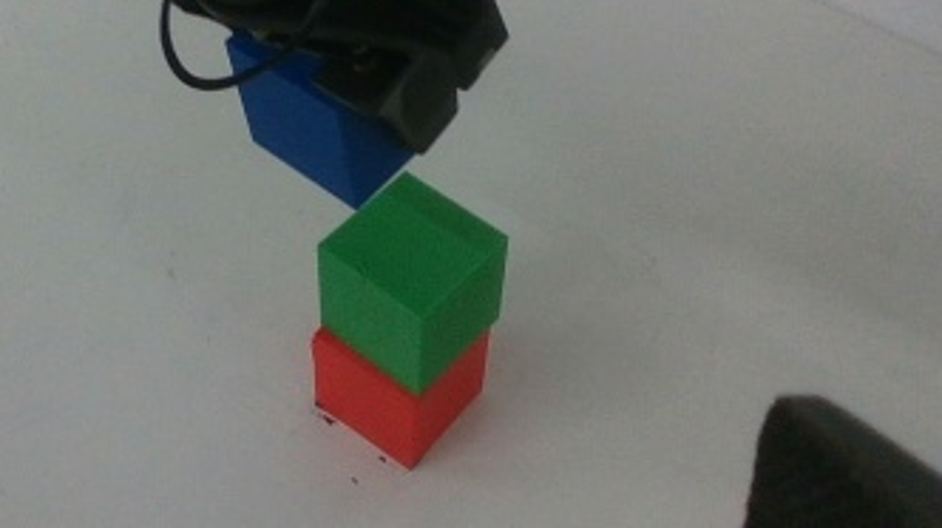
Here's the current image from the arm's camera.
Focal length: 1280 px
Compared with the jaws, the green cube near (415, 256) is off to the right.
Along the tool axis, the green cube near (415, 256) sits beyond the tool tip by 31.4 centimetres.
